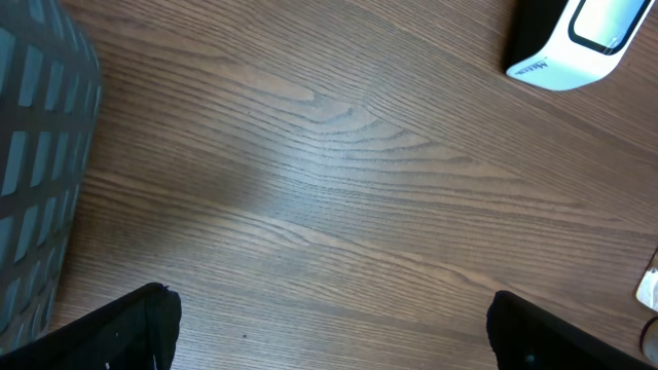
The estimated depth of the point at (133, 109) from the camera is 27 centimetres.
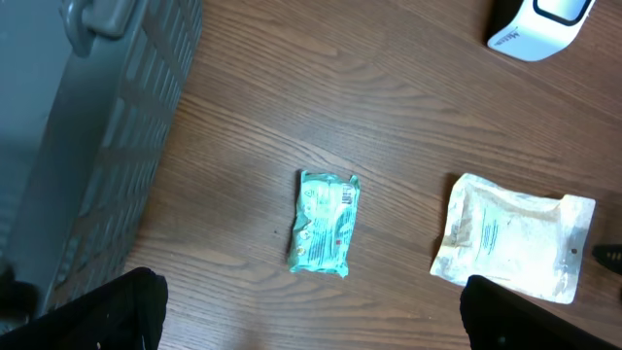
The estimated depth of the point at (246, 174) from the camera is 38 centimetres.
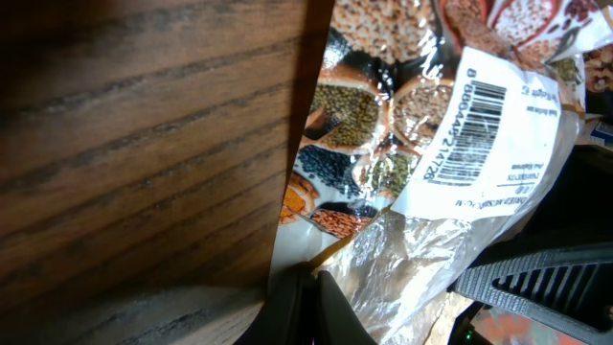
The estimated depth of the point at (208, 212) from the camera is 6 centimetres.
